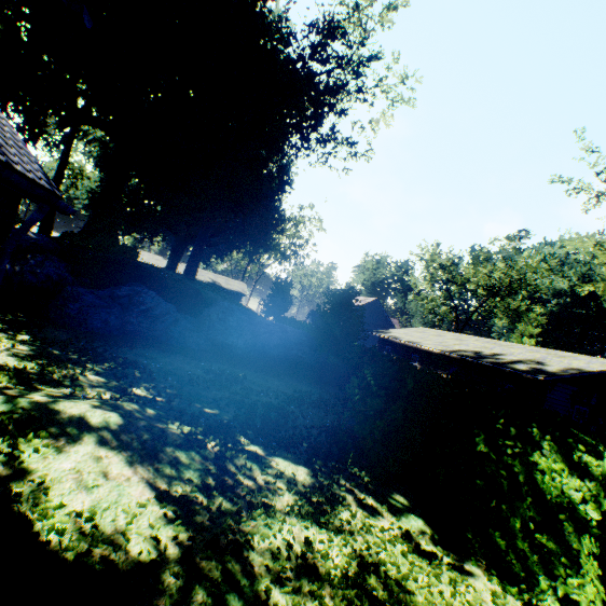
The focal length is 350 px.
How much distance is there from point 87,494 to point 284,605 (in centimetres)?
252

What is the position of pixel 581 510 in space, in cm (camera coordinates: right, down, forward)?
(363, 270, 460)

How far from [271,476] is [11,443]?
373 cm

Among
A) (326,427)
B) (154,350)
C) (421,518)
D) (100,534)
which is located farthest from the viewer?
(154,350)

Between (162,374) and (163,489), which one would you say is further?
(162,374)

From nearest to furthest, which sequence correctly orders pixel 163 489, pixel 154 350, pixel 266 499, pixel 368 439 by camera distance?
1. pixel 163 489
2. pixel 266 499
3. pixel 368 439
4. pixel 154 350

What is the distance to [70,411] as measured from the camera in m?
5.45

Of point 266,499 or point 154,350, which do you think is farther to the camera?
point 154,350

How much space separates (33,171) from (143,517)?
14.9 ft

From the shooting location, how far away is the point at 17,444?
431 cm

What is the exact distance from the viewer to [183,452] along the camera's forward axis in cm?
559

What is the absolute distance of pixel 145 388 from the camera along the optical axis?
882 centimetres

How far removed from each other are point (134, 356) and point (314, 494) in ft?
27.4

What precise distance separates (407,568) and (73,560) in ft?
13.5

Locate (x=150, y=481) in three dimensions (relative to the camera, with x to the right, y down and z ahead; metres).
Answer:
(-2.06, 2.40, 4.69)

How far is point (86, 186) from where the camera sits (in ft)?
135

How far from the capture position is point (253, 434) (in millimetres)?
7853

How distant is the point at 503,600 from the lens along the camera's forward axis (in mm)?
4873

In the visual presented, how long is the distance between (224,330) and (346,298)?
6457 millimetres

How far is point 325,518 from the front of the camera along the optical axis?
5.32 m

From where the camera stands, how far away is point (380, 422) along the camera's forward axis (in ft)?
24.3

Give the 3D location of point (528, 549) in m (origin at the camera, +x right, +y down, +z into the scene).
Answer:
(3.32, 3.62, 5.20)

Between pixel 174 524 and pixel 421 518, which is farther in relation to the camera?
pixel 421 518
